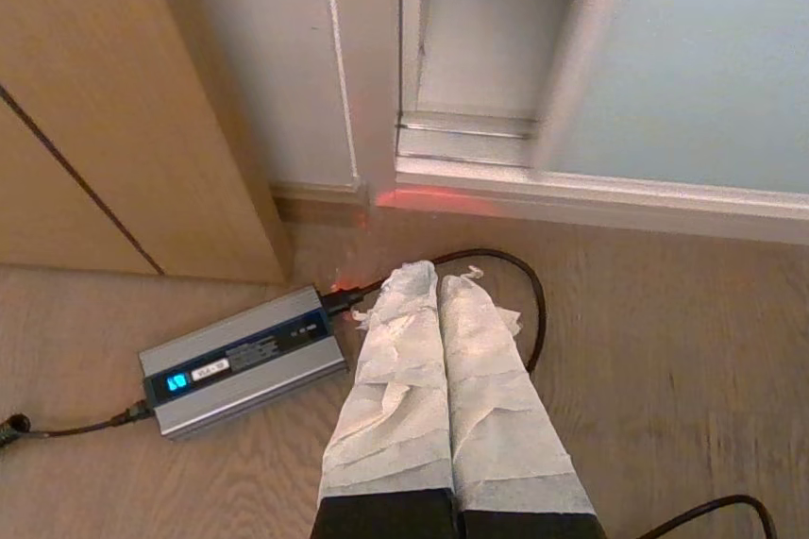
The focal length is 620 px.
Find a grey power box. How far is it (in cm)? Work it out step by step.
Position in the image: (223, 369)
Edges: (147, 401), (330, 327)
Apparent size = sqrt((330 - 147)^2 + (401 - 327)^2) = 197 px
True size: about 22.2 cm
Distance = focal length * true size / apparent size = 620 * 22.2 / 197 = 69.9 cm
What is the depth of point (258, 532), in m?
0.69
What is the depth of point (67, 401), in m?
0.75
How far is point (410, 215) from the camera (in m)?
0.82
